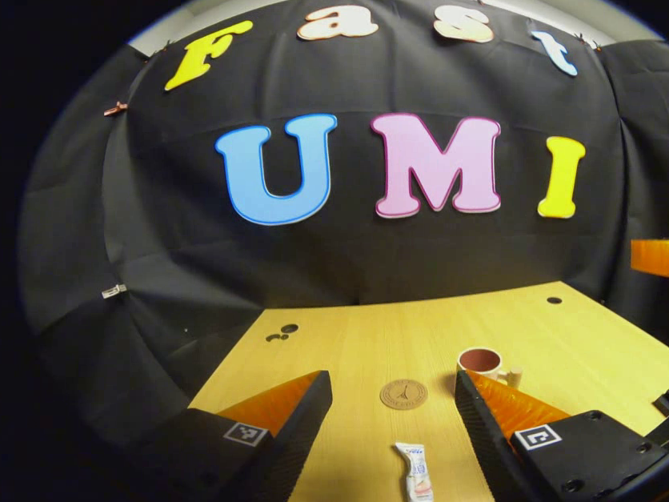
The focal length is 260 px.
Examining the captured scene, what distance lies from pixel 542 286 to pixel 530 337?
0.385 metres

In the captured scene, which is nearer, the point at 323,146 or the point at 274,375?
the point at 274,375

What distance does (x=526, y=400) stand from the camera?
7.6 cm

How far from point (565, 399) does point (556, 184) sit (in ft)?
2.288

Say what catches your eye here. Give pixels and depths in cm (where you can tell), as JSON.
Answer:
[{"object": "small white toothpaste tube", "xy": [416, 488]}, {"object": "pale wooden tabletop", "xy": [366, 343], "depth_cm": 59.2}, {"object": "round brown cork coaster", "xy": [403, 395], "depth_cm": 40.0}]

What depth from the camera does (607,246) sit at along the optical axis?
546 millimetres

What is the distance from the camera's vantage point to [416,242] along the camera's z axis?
2.293ft

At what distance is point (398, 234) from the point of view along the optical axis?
697 mm

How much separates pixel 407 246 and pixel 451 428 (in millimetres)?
544

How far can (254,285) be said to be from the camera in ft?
2.621

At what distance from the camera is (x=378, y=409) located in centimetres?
37.5

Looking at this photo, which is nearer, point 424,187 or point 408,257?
point 424,187

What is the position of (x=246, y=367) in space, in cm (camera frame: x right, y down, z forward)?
(-22.7, 30.5, 53.4)

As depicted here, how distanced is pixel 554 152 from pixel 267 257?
95.7 centimetres

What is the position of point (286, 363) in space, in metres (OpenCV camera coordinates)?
(-0.128, 0.293, 0.545)

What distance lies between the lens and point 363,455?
0.273m

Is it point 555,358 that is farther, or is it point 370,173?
point 370,173

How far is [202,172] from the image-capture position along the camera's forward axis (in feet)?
2.198
